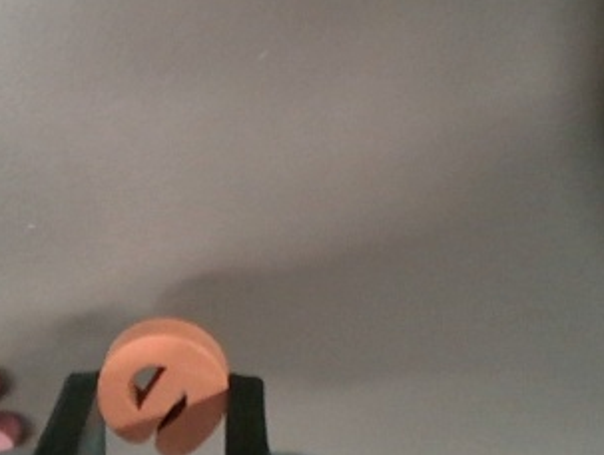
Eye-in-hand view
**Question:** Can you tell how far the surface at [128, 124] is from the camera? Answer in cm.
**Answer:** 16.7

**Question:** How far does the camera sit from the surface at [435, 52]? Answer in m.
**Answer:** 0.169

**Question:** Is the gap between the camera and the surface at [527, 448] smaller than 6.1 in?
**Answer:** Nope

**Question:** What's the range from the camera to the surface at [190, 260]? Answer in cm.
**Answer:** 18.0

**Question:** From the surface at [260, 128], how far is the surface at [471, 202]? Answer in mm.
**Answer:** 52

